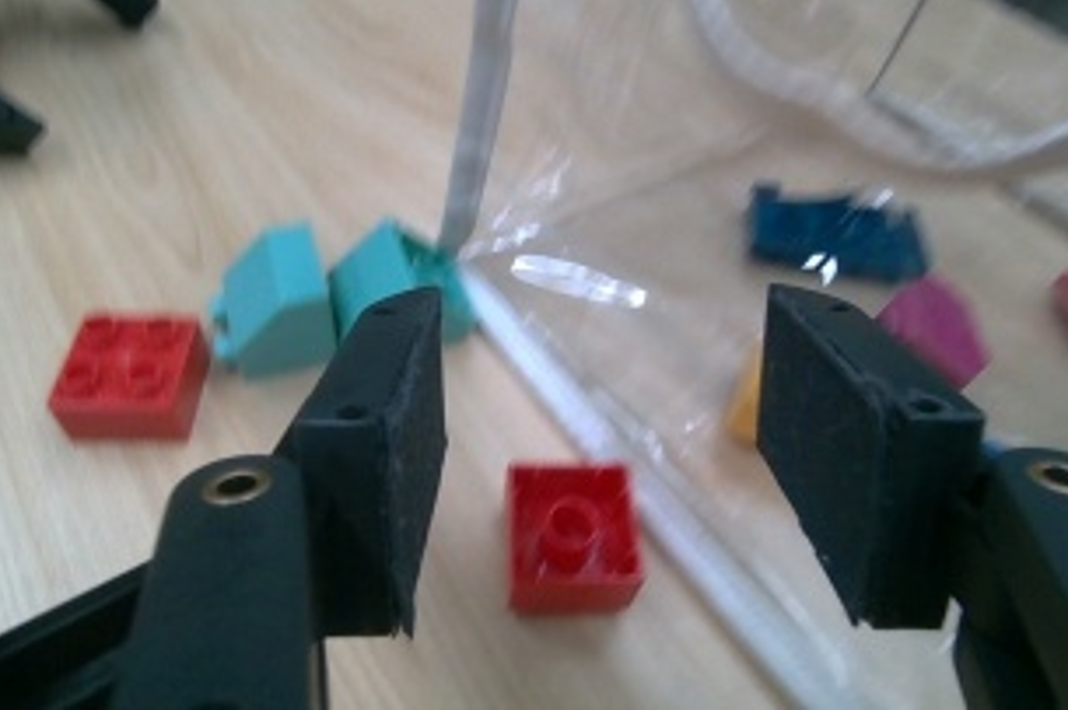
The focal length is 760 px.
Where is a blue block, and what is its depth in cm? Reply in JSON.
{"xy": [271, 309], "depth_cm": 21.3}
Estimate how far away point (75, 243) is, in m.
0.26
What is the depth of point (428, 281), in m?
0.24
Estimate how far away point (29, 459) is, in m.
0.20
